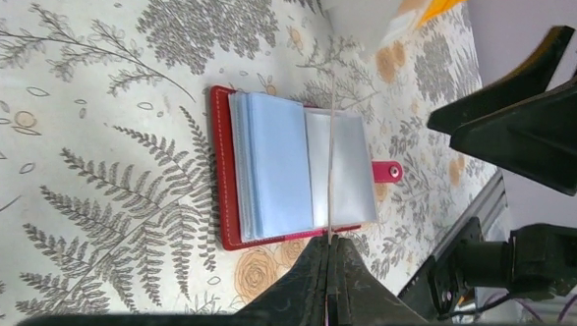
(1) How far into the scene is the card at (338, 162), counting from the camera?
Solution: 34.6 cm.
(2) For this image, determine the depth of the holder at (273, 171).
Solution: 29.0 cm.
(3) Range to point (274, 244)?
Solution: 30.4 cm.
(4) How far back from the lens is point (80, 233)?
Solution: 20.9 cm.
